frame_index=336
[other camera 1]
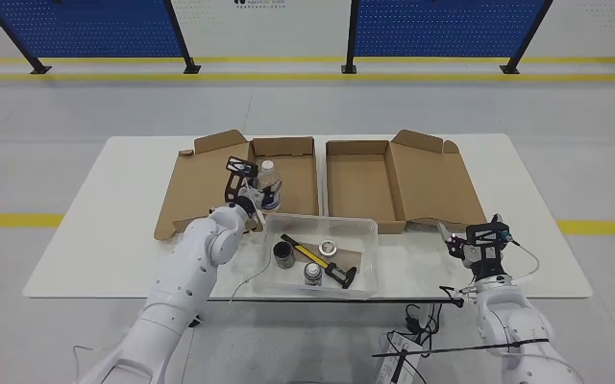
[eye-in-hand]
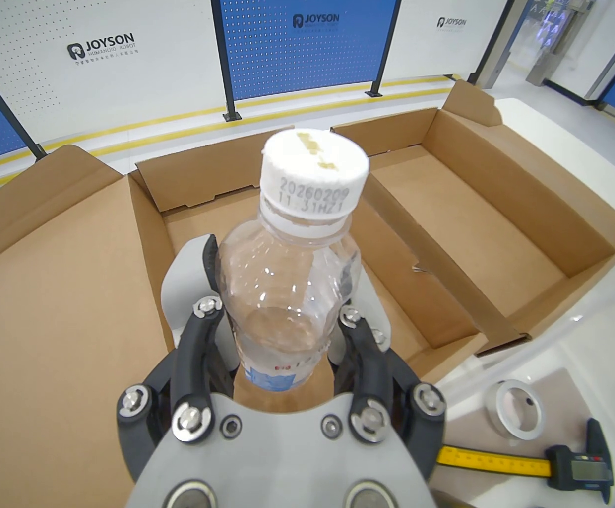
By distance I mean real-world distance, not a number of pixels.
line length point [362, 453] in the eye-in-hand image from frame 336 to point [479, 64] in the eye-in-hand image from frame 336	441.2 centimeters
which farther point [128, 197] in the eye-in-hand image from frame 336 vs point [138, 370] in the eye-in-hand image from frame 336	point [128, 197] in the eye-in-hand image from frame 336
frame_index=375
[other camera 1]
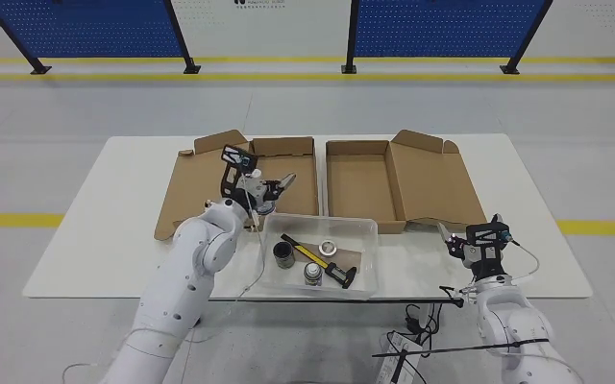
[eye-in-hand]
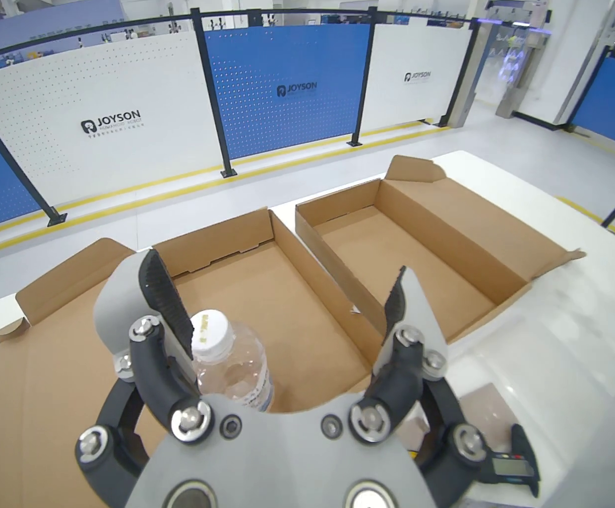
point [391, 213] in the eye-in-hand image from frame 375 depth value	52.0 centimeters
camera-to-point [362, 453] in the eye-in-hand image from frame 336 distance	5.4 centimeters
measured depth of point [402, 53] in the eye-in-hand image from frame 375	249.9 centimeters
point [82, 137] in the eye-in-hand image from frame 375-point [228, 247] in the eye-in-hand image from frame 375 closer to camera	point [228, 247] in the eye-in-hand image from frame 375
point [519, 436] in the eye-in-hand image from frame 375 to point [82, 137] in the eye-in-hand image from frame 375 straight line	248.7 centimeters
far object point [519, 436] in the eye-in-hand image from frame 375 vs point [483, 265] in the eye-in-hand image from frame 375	point [483, 265] in the eye-in-hand image from frame 375
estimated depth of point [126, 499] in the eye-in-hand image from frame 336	11.0 centimeters
